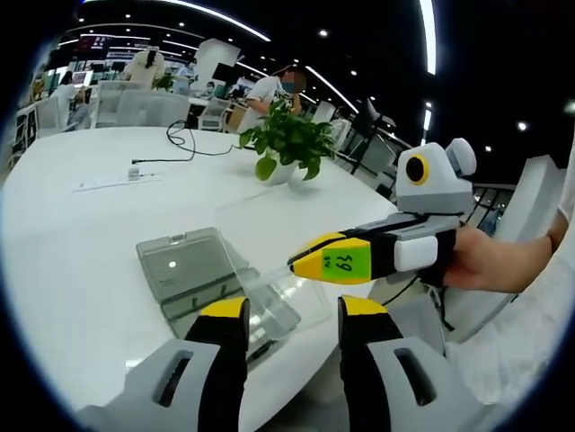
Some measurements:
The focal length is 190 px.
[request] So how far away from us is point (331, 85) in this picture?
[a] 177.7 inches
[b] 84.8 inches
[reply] a
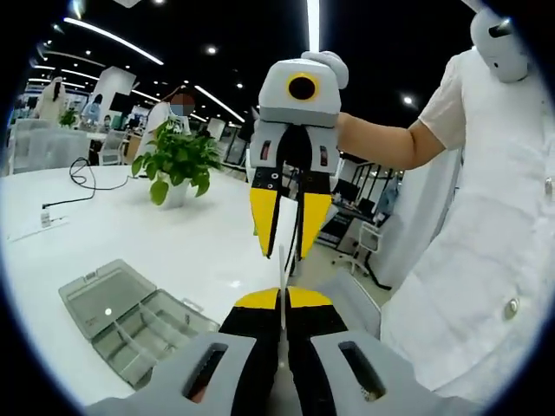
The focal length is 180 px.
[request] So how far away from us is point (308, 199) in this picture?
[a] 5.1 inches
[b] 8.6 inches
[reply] a
